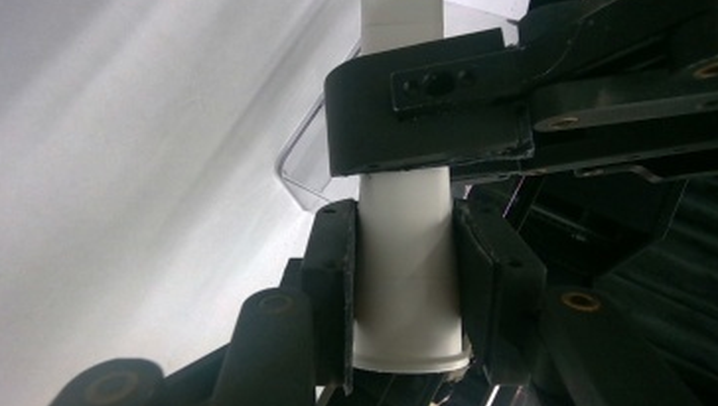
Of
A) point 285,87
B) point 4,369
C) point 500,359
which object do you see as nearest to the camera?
point 500,359

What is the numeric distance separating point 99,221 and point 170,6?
0.225 ft

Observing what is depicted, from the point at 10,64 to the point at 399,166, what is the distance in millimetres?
91

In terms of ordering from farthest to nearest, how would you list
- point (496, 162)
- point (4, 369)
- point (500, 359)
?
point (4, 369) > point (496, 162) > point (500, 359)

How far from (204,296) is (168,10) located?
12.6cm

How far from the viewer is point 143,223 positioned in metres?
0.150

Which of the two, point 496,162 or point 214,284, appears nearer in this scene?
point 496,162

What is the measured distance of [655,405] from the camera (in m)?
0.046

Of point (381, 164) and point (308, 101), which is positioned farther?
point (308, 101)

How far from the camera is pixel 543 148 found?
118 mm

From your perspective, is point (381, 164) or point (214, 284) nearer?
point (381, 164)

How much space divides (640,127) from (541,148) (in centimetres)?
2.4

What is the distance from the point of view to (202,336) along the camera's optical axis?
0.214m

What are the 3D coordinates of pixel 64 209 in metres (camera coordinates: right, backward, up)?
(-0.084, -0.123, -0.002)

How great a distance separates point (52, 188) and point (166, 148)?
1.43 inches

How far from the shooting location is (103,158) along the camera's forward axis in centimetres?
12.6

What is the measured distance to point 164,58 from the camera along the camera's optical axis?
0.425 feet

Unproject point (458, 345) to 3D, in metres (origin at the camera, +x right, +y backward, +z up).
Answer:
(0.019, -0.082, -0.028)

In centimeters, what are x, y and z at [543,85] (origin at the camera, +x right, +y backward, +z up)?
(3.3, -7.5, 2.1)

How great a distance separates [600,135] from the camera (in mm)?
112

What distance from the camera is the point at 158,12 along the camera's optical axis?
0.399 feet

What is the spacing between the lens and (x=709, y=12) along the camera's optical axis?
0.056 meters

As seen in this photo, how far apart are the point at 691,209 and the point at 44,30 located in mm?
3022
